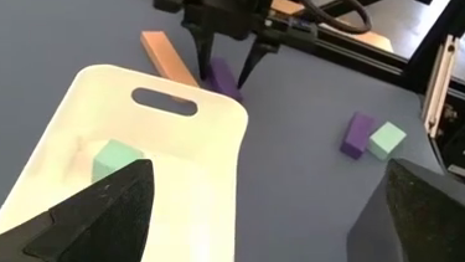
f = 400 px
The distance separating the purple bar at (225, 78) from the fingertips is 38.0 cm.
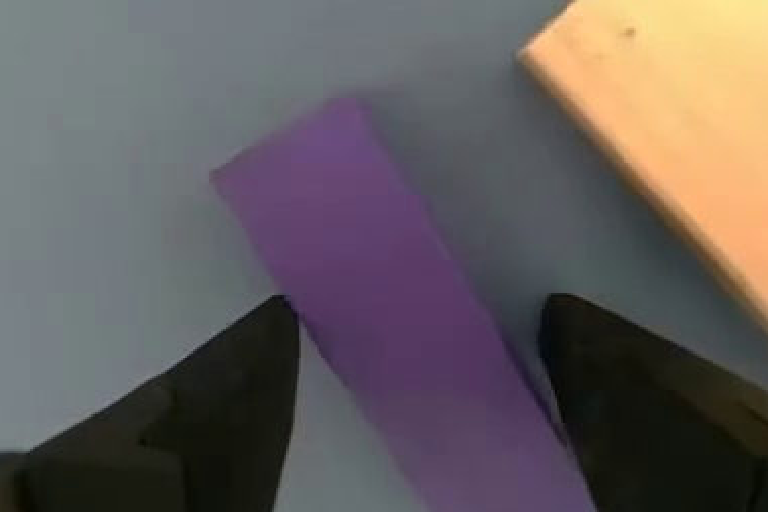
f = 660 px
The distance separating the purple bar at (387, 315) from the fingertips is 1.1 cm.
